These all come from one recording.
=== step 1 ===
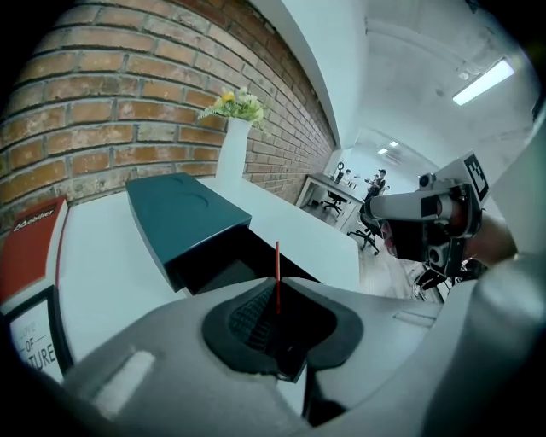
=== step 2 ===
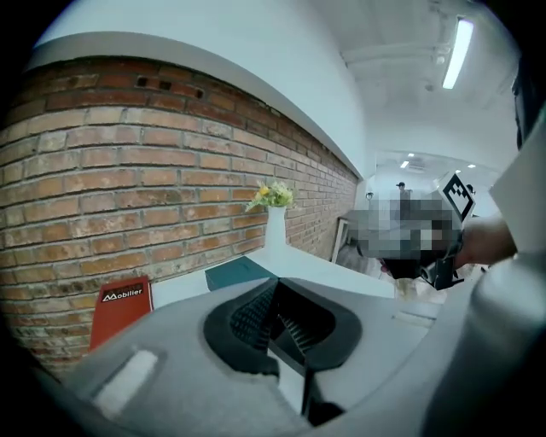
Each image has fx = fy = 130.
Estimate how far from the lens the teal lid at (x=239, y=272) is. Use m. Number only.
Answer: 0.354
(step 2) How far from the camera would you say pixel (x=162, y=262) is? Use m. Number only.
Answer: 0.333
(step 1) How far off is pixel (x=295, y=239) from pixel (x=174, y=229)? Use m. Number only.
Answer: 0.265
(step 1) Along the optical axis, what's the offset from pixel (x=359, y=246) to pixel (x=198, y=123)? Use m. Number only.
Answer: -1.703
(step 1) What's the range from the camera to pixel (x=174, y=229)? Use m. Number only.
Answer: 0.139
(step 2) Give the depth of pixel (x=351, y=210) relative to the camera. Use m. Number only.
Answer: 2.323
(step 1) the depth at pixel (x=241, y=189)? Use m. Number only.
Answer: 0.485
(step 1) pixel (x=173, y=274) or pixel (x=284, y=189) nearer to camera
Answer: pixel (x=173, y=274)
